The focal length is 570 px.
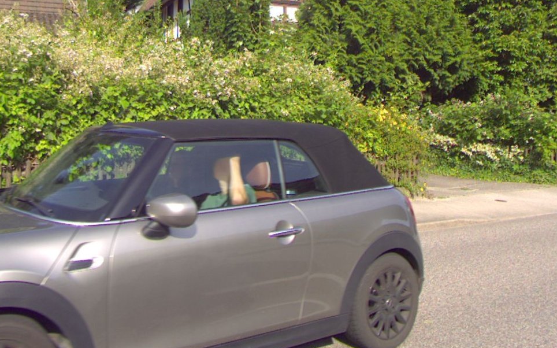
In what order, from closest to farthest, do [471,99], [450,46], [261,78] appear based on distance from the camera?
1. [261,78]
2. [471,99]
3. [450,46]

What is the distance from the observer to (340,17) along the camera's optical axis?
58.3 ft

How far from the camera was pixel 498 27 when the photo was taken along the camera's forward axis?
19278mm

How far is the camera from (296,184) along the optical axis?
3.68 metres

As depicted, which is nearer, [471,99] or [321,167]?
[321,167]

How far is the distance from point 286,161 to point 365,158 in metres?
0.55

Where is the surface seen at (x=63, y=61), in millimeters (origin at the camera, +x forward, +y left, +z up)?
(6650, 2659, 1325)

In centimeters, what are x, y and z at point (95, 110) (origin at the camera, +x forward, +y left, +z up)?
(676, 226, 74)

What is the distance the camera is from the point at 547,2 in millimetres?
19829

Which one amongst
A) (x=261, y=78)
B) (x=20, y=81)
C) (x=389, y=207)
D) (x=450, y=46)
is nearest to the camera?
(x=389, y=207)

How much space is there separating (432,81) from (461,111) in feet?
8.50

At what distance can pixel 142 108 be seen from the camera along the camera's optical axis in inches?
281

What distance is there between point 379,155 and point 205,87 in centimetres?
414

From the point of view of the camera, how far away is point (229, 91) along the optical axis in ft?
26.5

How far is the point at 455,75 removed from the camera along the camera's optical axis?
1824 centimetres

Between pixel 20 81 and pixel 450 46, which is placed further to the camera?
pixel 450 46

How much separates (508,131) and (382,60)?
3932 mm

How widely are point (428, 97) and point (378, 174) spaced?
16.5 meters

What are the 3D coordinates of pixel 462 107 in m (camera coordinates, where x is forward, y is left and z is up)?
(16.10, -4.77, 1.75)

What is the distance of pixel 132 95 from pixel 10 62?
5.13 ft

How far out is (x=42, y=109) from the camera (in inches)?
243

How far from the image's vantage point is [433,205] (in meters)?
4.16

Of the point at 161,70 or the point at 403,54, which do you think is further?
the point at 403,54
